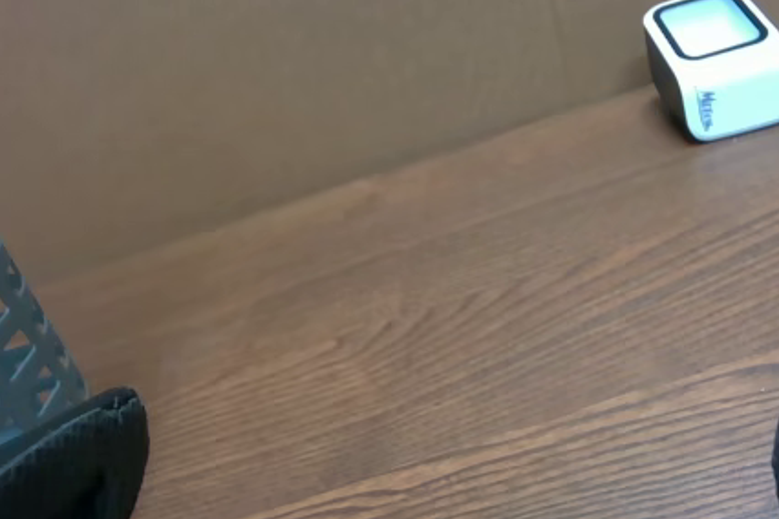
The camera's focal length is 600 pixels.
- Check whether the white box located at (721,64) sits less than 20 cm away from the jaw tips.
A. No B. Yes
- A
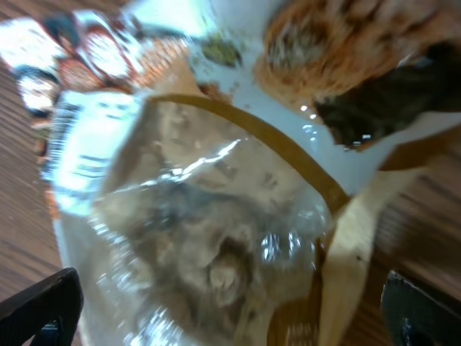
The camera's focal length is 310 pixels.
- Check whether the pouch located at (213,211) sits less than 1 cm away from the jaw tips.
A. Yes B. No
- B
